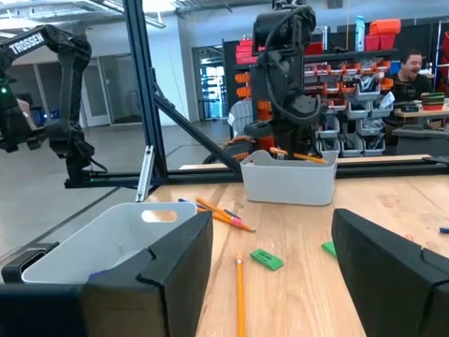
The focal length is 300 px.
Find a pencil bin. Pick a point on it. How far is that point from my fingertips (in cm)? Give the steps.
Where the fingertips would meet: pixel (272, 221), depth ≈ 10.9 cm
Pencil bin: pixel (283, 182), depth ≈ 59.8 cm
Forward = object depth - fingertip depth = 59.8 - 10.9 = 48.9 cm
Right of the fingertips ≈ 7.0 cm
Down from the fingertips ≈ 0.6 cm
Total distance = √(forward² + right² + down²) = √(48.9² + 7.0² + 0.6²) = 49.4 cm
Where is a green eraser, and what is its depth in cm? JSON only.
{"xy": [263, 257], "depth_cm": 42.8}
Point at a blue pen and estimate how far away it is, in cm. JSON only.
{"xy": [445, 229], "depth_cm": 46.0}
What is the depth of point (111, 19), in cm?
465.0
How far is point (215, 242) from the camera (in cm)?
48.8
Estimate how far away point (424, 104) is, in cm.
223.6
